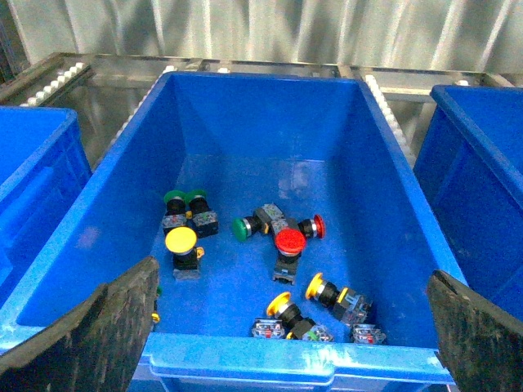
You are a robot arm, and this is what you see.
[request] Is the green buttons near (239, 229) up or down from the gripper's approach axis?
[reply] Down.
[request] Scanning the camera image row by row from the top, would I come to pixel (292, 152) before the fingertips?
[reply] Yes.
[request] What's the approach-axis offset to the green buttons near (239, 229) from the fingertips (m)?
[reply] 0.338 m.
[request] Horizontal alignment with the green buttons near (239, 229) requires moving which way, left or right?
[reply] Left.
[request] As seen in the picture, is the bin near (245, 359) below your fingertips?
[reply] Yes.
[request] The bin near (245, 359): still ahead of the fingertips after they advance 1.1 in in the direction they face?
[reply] Yes.
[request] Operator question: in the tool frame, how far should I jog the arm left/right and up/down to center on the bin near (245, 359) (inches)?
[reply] 0.7 in to the left, 5.0 in down.
